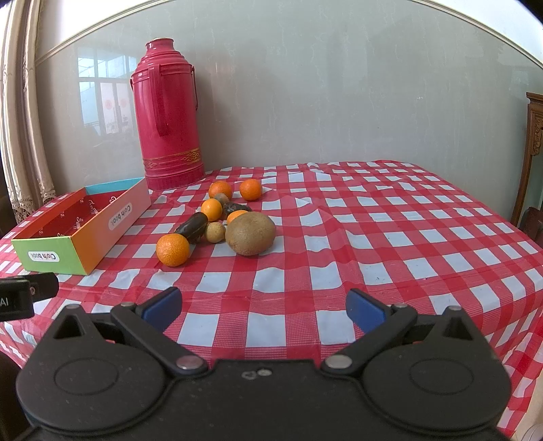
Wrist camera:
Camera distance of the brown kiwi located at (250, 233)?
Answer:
The brown kiwi located at (250, 233) has a depth from the camera of 26.7 centimetres.
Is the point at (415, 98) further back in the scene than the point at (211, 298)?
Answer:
Yes.
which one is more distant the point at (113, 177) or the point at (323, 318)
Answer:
Looking at the point at (113, 177) and the point at (323, 318), the one further back is the point at (113, 177).
